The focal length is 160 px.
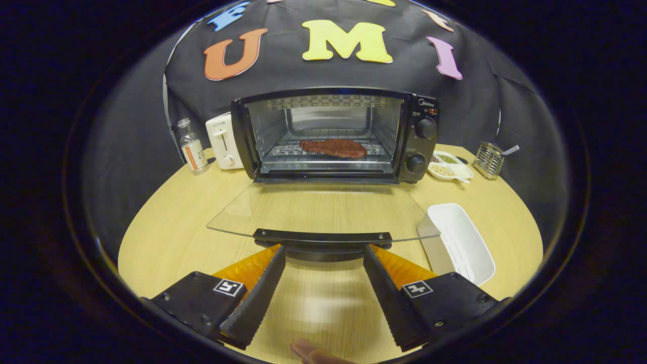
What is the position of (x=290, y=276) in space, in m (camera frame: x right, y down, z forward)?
(-0.045, 0.127, 0.161)

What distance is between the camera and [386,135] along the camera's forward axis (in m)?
0.295

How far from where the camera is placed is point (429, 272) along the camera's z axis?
0.254 ft

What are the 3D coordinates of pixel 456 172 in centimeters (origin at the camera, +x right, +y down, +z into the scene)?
(33.0, -3.6, 32.0)

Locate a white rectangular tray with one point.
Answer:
[462,240]

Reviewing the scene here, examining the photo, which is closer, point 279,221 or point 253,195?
point 279,221

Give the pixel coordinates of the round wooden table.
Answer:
[167, 237]

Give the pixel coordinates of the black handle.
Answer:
[322, 236]

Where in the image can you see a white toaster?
(223,140)

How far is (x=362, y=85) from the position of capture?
488 mm

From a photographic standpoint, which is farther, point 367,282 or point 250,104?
point 250,104

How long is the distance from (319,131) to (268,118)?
0.574ft

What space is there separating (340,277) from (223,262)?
0.531 feet

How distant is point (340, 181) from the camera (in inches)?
10.98

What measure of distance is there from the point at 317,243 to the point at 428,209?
0.520 ft

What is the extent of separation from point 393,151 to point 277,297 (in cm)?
30.4

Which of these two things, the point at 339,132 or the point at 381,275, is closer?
the point at 381,275

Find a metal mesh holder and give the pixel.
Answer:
(489, 159)

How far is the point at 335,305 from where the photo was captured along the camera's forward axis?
0.128m

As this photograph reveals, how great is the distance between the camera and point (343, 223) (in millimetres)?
233

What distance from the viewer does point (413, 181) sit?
0.949ft

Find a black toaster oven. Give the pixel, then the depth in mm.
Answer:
[423,136], 214 mm

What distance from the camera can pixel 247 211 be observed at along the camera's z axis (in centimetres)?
25.3
